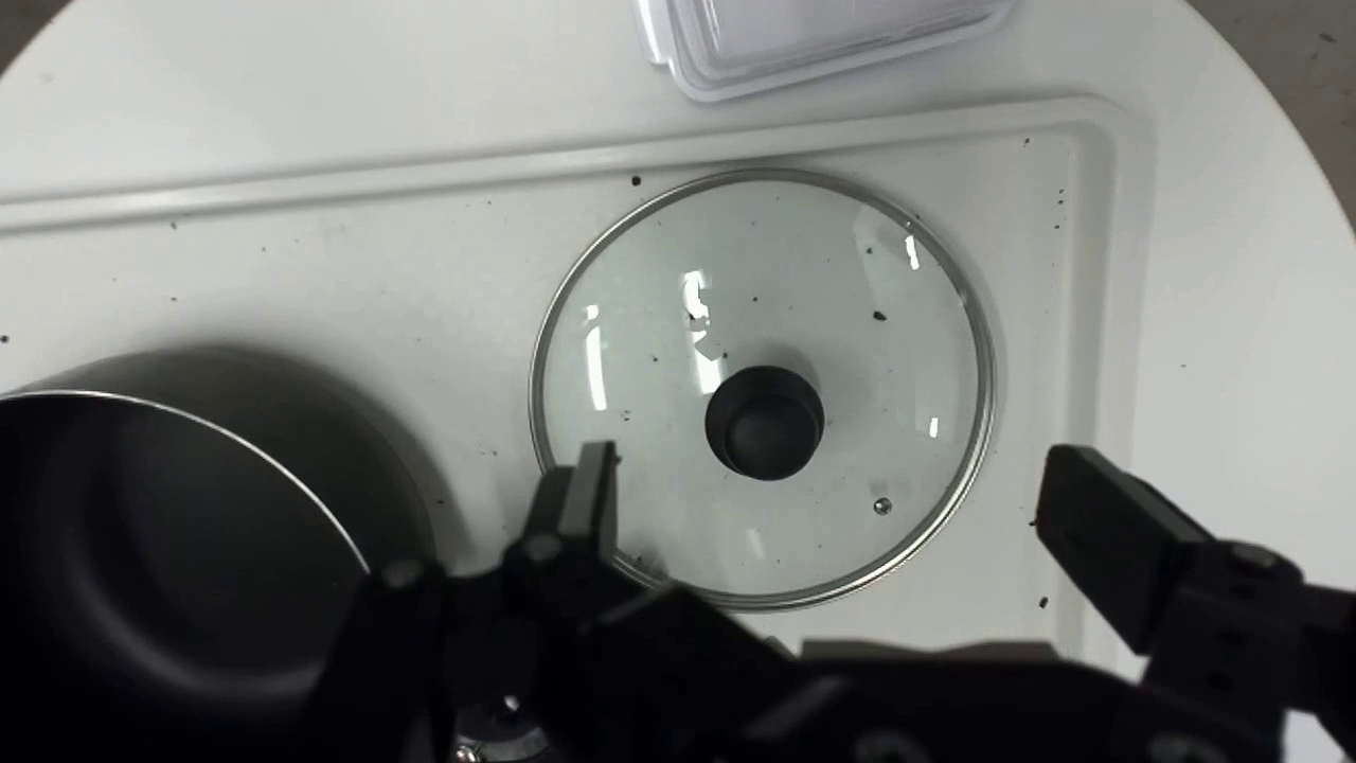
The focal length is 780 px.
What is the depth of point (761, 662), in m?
0.09
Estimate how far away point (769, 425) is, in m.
0.37
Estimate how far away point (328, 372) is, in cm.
42.2
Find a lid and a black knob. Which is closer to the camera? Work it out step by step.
Lid: at (765, 348), depth ≈ 41.3 cm
Black knob: at (765, 411), depth ≈ 37.0 cm
Compare the depths: 37.0 < 41.3
Answer: black knob
